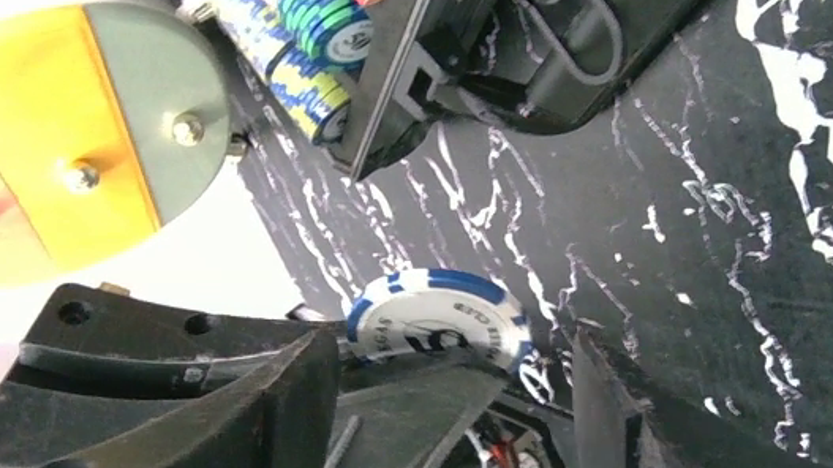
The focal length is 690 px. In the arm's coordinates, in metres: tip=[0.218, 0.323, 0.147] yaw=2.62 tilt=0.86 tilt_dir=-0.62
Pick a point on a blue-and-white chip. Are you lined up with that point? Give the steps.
Blue-and-white chip: at (429, 309)
Where the gripper would land if it went straight down: (451, 345)
Gap right in the image ≈ -0.003 m
Gap up in the image ≈ 0.012 m
Image right, in the arm's axes = (cos(yaw), sin(yaw)) = (cos(2.62), sin(2.62)) = (-0.867, 0.498)
Image up, in the arm's axes = (-sin(yaw), cos(yaw)) = (-0.498, -0.867)
Move = gap right · image right + gap up · image up = -0.003 · (-0.867, 0.498) + 0.012 · (-0.498, -0.867) = (-0.003, -0.012) m
Goal = tip + move = (0.218, 0.323) + (-0.003, -0.012) = (0.215, 0.311) m
Distance to move = √((-0.003)² + (-0.012)²) = 0.012 m
Lined up (within 0.02 m)? 0.012 < 0.02, so yes
